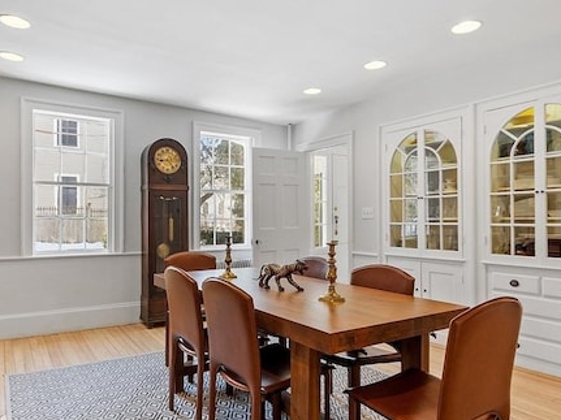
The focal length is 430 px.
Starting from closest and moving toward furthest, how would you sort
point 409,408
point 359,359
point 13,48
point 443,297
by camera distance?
point 409,408 < point 359,359 < point 13,48 < point 443,297

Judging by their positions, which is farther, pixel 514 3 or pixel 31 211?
pixel 31 211

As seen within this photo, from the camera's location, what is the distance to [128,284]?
4.75 meters

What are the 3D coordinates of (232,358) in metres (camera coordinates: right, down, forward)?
(-0.22, 0.67, 1.92)

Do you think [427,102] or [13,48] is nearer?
[13,48]

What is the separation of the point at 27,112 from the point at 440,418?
4.45m

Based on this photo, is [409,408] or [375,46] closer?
[409,408]

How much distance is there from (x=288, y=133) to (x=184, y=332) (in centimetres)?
410

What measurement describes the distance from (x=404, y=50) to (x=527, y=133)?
118cm

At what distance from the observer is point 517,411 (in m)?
2.69

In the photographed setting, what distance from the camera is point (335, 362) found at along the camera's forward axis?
87.9 inches

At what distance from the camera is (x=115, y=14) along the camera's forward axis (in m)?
2.85

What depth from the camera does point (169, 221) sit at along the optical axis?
4784mm

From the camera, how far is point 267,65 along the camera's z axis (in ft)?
12.6

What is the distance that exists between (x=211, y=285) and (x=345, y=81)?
2.96m

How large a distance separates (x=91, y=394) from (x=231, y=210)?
3116 mm

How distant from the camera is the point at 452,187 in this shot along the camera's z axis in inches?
159

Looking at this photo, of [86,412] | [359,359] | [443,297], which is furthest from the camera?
[443,297]

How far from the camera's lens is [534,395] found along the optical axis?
2.94 meters

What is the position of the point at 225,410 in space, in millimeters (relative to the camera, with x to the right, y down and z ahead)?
(-342, 1248, 2642)

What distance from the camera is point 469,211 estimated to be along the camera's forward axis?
385cm

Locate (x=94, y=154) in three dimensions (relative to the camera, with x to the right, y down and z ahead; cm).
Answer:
(-204, -61, 469)

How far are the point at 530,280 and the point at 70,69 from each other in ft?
14.0
